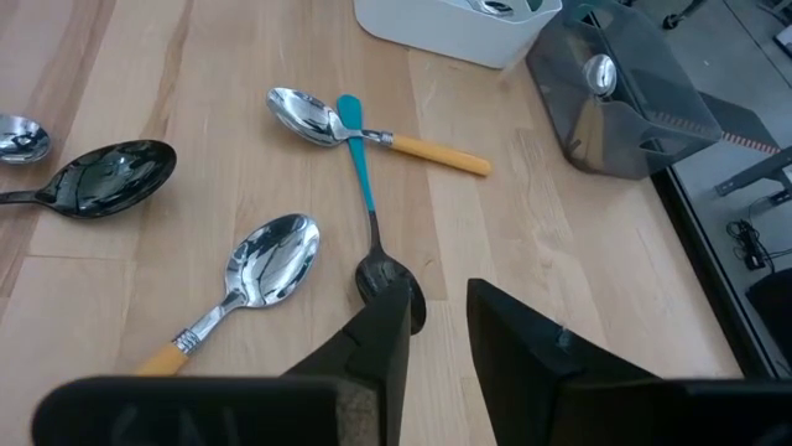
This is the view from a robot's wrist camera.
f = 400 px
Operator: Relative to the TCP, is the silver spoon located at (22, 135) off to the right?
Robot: no
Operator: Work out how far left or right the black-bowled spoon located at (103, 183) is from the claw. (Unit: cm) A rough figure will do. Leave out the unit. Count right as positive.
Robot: -16
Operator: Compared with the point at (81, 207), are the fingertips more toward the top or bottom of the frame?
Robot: bottom
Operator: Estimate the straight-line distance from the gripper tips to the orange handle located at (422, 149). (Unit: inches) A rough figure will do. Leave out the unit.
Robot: 9
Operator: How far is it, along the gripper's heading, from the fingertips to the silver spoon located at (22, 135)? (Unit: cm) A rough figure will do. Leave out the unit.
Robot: 12
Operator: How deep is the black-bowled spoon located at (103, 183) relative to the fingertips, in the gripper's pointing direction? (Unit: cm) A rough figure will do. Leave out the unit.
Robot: 11
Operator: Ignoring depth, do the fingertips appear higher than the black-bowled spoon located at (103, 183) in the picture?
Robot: no
